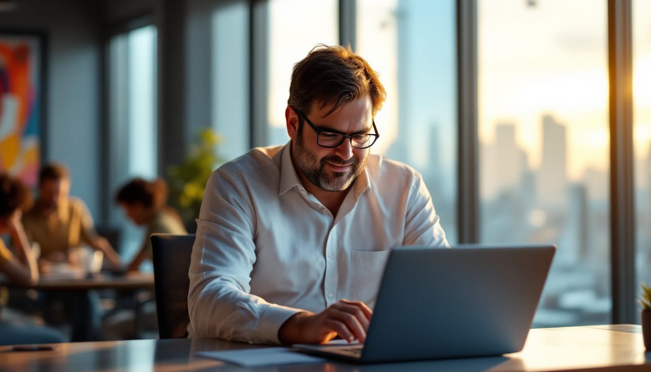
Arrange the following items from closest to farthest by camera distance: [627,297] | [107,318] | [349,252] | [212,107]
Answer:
[349,252] < [627,297] < [107,318] < [212,107]

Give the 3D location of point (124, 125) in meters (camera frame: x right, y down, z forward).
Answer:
(-2.06, -0.61, 8.83)

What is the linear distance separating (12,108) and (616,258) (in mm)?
6381

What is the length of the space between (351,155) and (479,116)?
2923 millimetres

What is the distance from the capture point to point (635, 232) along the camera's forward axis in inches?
155

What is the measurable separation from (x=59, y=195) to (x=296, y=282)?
4.10 m

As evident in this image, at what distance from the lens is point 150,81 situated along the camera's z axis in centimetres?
832

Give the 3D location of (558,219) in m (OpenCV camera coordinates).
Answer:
(1.18, 0.17, 4.36)

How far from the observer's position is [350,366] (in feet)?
4.58

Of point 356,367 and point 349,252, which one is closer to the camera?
point 356,367

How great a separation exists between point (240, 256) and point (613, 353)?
2.80ft

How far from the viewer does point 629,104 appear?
3889mm

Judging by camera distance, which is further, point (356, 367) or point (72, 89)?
point (72, 89)

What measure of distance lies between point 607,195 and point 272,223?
7.89 feet

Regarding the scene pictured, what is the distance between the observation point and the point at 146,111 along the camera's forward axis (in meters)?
8.41

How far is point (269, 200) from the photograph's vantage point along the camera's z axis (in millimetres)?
2154

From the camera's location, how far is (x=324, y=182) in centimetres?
213

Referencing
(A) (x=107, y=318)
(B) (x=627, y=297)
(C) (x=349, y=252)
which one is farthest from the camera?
(A) (x=107, y=318)

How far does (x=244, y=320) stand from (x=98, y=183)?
24.7ft

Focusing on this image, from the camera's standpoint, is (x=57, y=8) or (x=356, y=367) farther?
(x=57, y=8)

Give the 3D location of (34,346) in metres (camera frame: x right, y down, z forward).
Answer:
(-0.55, 0.31, 1.64)

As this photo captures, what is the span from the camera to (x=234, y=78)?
740cm

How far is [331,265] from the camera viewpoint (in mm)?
2146
